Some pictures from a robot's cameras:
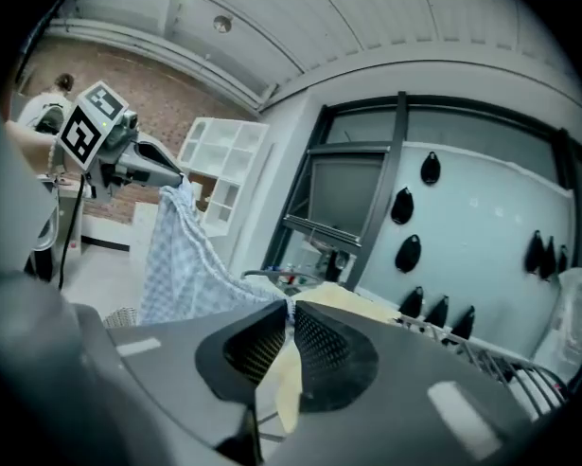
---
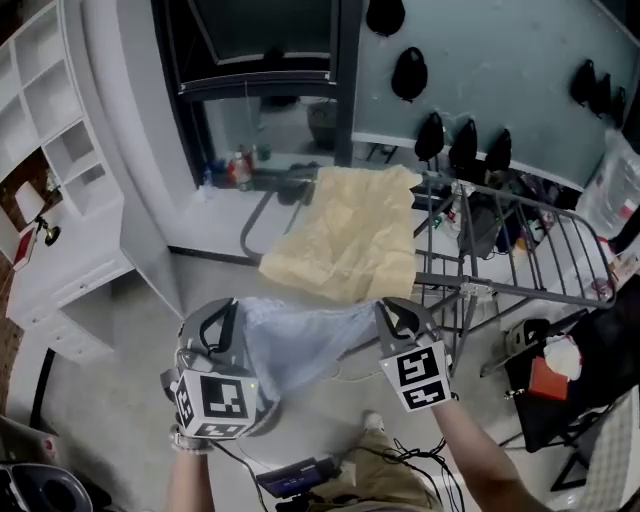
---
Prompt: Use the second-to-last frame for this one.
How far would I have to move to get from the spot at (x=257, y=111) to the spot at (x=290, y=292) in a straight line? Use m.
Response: 2.481 m

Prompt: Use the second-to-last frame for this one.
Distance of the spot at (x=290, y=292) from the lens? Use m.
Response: 1.319 m

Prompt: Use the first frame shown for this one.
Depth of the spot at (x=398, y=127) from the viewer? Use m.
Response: 0.805 m

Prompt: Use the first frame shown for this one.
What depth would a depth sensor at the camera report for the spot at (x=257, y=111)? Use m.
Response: 1.738 m

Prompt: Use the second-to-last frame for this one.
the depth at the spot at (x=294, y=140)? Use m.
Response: 1.317 m

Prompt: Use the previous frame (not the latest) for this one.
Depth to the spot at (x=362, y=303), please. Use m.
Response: 0.516 m

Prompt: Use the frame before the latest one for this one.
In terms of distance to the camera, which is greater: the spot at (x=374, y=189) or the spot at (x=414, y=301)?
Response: the spot at (x=374, y=189)

